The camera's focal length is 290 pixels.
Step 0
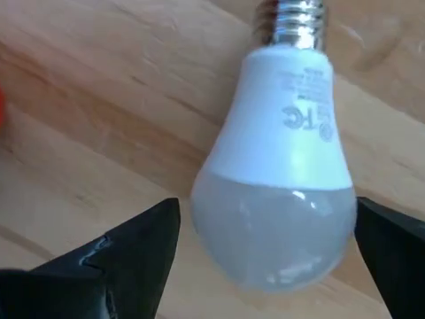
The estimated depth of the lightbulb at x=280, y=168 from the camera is 84 mm.
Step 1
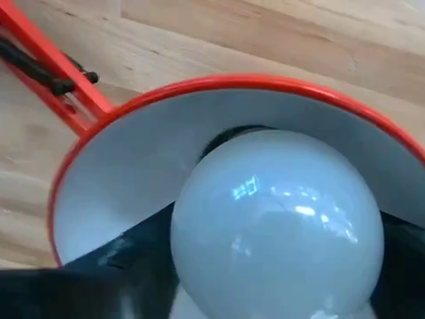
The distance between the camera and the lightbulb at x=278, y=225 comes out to 65 mm.
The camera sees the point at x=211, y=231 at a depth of 69 mm.
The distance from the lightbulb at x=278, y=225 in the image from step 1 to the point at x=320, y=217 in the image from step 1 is 10 mm.
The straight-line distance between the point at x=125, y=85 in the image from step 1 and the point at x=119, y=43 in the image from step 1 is 27 mm.
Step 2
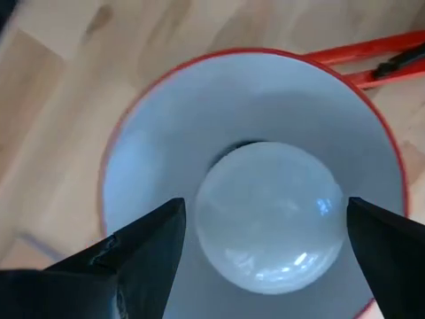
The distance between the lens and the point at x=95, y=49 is 238 mm.
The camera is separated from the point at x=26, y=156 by 259 mm.
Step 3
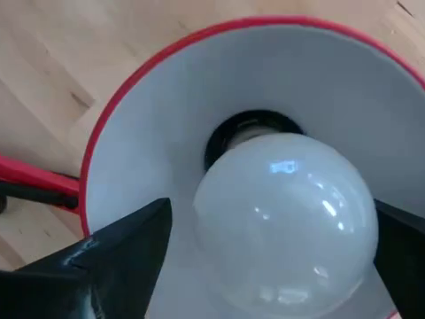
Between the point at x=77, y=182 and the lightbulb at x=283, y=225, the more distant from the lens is the point at x=77, y=182.
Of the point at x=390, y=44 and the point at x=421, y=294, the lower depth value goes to the point at x=421, y=294.
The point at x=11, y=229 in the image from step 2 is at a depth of 272 mm.
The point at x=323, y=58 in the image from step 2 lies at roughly 217 mm from the camera.
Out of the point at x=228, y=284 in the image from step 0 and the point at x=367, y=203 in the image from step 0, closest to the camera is the point at x=367, y=203 in the image from step 0.
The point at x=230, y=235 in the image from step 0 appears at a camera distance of 90 mm.
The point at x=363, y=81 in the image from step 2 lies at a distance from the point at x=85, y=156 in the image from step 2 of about 238 mm.
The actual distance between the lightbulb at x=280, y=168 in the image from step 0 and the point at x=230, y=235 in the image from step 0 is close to 26 mm.
